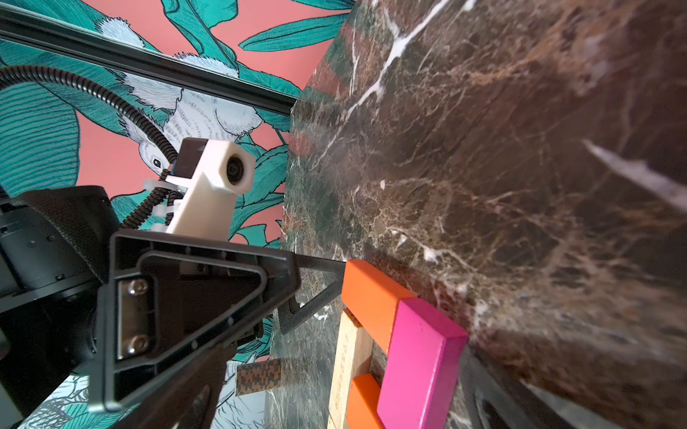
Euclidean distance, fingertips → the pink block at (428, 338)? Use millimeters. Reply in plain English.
That's about 36 mm.

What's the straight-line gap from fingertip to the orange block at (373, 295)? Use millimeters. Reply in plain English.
Roughly 47 mm.

